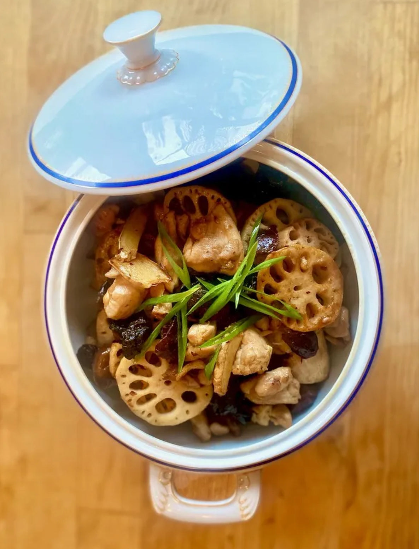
The dark dried mushroom piece seen at column 230, row 407 has a width of 31 millimetres.
The direct distance between the dark dried mushroom piece seen at column 230, row 407 and the white ceramic pot seen at column 255, row 438 works out to 30 millimetres.
The width across the white ceramic pot seen at column 255, row 438 works out to 215 millimetres.
The span of the chicken piece seen at column 214, row 244 from edge to edge is 38 millimetres.
The estimated length of the lotus root slice seen at column 158, row 391 is 64 millimetres.
The object referred to as the light blue ceramic lid seen at column 163, row 106 is roughly 180 millimetres long.
